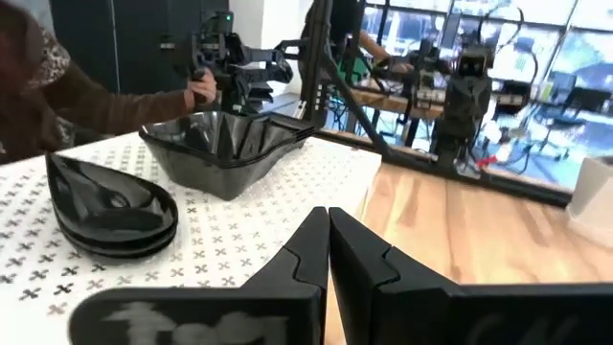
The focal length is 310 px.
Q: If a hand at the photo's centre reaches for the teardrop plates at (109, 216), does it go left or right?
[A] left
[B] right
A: [A]
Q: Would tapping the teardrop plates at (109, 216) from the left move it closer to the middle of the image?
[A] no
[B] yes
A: [B]
